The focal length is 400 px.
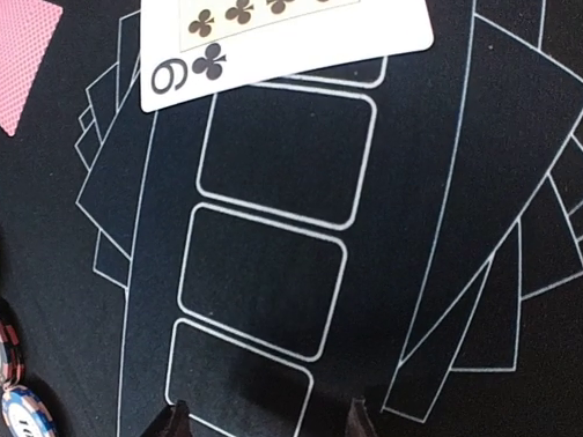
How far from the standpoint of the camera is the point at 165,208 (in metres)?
0.114

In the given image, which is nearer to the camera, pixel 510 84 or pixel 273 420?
pixel 510 84

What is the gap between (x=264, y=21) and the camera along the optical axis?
0.101 metres

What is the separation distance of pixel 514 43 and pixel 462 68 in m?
0.015

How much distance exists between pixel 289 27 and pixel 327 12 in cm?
1.1

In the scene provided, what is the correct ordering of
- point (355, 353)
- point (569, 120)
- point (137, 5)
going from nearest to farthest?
point (569, 120), point (355, 353), point (137, 5)

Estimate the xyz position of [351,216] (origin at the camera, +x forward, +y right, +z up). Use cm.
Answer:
(9.5, 1.4, 0.0)

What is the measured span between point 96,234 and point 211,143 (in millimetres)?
55

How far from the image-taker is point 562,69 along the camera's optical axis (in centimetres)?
7.4

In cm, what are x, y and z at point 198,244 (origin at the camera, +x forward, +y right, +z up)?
(11.0, -2.6, -0.7)

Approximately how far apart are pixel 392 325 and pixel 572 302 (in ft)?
0.146

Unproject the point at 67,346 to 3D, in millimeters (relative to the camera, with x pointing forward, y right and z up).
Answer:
(136, -90, -52)

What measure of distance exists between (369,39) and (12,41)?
174 mm

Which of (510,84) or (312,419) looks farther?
(312,419)

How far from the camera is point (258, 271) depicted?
0.104 metres

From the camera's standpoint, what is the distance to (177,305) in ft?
0.375

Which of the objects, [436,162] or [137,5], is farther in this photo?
[137,5]

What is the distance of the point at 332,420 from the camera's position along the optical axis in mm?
97

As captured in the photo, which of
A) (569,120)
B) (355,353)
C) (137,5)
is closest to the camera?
(569,120)

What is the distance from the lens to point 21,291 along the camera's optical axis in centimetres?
14.8

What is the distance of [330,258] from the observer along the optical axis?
0.097 m

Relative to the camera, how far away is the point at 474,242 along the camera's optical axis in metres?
0.084

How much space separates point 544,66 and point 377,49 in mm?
41
